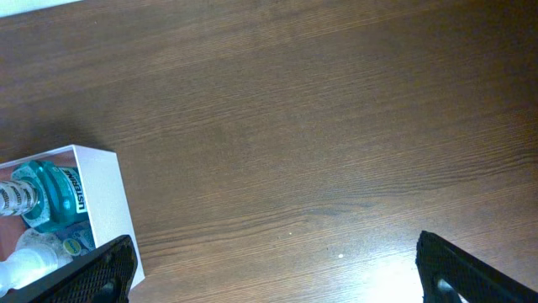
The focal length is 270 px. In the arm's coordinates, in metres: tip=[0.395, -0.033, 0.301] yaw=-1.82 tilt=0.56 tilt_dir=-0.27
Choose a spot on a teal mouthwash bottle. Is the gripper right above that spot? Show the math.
Teal mouthwash bottle: at (42, 194)
Where the gripper would land: (265, 202)
Gap right in the picture ≈ -0.230 m
Gap up in the picture ≈ 0.012 m
Picture right, in the arm's axes = (cos(yaw), sin(yaw)) = (cos(-1.82), sin(-1.82)) = (-0.247, -0.969)
Picture up, in the arm's axes = (-sin(yaw), cos(yaw)) = (0.969, -0.247)
Move = gap right × picture right + gap up × picture up = -0.230 × (-0.247, -0.969) + 0.012 × (0.969, -0.247) = (0.068, 0.220) m
Target = tip + move = (0.395, -0.033) + (0.068, 0.220) = (0.463, 0.187) m
Length of the move = √(0.068² + 0.220²) = 0.230 m
Lined up (within 0.02 m)? 0.230 ≥ 0.02, so no
